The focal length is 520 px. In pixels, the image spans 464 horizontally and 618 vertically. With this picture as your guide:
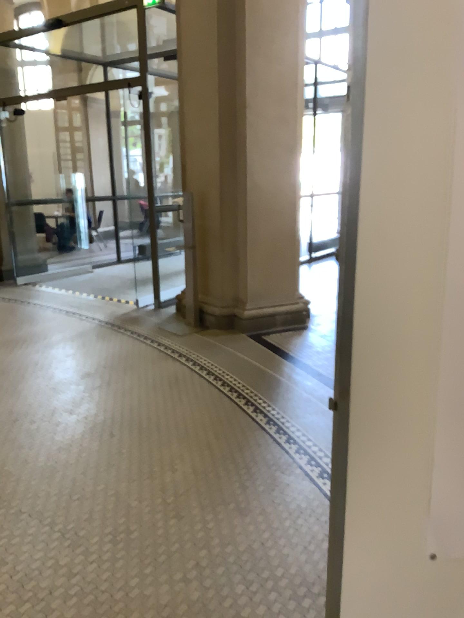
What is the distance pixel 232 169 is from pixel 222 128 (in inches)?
14.7

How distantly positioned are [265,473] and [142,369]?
177 centimetres

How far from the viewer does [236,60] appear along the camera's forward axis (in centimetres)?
458

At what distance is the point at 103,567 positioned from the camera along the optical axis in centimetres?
206

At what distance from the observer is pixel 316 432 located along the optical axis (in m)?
3.13

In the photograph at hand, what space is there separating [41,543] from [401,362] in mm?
1854

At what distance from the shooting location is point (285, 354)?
4.45 metres

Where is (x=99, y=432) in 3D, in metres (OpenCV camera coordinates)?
(-0.81, 0.75, 3.13)

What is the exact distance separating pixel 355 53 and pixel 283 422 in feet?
8.60

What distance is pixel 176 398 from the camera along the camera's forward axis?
363 cm

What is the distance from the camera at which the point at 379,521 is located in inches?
45.6

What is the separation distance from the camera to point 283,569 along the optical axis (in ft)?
6.68

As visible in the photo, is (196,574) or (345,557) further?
(196,574)

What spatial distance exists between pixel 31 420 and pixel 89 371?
33.4 inches

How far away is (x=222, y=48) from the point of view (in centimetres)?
462

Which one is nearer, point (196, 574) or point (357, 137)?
point (357, 137)

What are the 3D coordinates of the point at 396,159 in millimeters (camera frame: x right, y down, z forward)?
(303, -274, 965)

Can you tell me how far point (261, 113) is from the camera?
16.0ft

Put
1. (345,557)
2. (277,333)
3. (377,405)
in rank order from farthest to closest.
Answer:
(277,333) > (345,557) > (377,405)

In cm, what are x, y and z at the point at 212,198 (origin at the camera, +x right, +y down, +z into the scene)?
(-19, -105, 498)

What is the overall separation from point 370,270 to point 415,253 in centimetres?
10

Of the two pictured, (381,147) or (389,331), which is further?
(389,331)

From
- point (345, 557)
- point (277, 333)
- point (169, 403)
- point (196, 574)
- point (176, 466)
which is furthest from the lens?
point (277, 333)
